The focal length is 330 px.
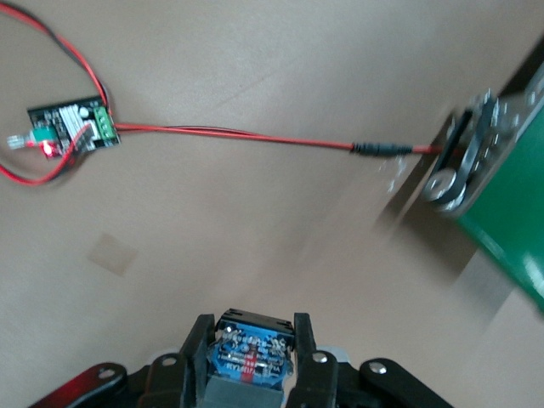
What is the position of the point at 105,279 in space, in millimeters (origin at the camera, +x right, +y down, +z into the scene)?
(-128, 54, 248)

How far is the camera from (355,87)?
293 millimetres

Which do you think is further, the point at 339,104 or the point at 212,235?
the point at 339,104

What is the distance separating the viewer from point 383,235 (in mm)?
312

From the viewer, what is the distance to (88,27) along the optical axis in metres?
0.23

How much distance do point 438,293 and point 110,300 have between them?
30.6 cm

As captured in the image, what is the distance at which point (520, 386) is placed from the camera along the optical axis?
37.6 centimetres

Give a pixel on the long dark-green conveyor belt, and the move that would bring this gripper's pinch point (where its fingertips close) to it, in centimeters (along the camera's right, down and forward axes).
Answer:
[509, 220], offset (20.2, -5.2, 10.2)

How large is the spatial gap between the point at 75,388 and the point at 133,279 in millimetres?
161

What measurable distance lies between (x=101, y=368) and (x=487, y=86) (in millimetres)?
396

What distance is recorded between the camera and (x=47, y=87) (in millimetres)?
227

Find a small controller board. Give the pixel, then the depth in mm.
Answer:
[72, 133], 225 mm

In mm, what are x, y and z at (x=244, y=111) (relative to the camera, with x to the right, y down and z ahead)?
(-25, -78, 267)

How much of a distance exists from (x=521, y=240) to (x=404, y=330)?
134mm

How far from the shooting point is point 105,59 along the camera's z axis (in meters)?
0.24

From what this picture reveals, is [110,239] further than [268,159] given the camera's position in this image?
No

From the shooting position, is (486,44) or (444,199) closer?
(444,199)

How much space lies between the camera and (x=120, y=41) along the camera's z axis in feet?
0.78

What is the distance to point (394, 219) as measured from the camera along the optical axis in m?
0.31
